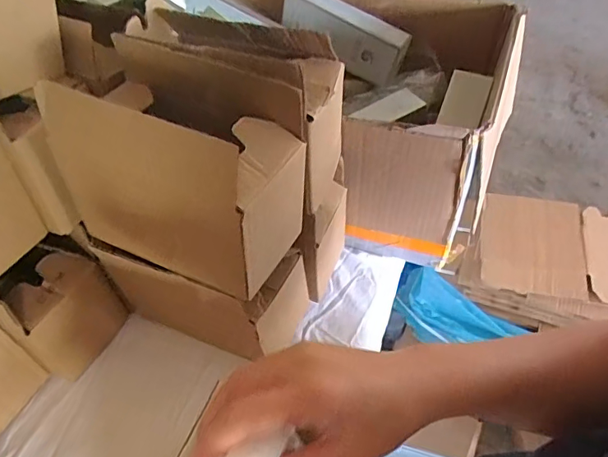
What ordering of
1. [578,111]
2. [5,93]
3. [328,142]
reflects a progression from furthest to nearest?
[578,111] > [328,142] > [5,93]

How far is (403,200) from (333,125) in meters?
0.13

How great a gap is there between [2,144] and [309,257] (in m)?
0.30

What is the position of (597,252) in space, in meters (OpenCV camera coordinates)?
(0.515, 0.043, 0.848)

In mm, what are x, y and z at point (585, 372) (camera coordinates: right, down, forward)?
(181, 93, 311)

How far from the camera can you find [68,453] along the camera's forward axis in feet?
1.59

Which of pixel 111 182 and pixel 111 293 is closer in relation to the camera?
pixel 111 182

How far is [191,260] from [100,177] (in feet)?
0.32

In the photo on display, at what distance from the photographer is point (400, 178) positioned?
548 mm

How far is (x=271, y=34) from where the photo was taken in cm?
42.4

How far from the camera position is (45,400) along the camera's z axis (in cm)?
52.6

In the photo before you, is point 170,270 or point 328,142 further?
point 328,142

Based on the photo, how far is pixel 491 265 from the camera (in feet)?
2.76

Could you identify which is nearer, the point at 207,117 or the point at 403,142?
the point at 207,117

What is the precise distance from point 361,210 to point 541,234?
0.45m

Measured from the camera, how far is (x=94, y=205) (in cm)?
41.6

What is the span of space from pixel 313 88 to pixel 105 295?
318mm

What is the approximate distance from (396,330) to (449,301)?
0.33 meters

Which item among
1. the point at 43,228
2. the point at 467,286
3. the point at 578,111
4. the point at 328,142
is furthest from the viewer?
the point at 578,111

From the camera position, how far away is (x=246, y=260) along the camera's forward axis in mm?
370

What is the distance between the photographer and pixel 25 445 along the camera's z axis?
19.14 inches

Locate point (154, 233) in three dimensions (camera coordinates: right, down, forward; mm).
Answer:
(-124, 4, 401)

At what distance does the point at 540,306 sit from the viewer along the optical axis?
0.81m
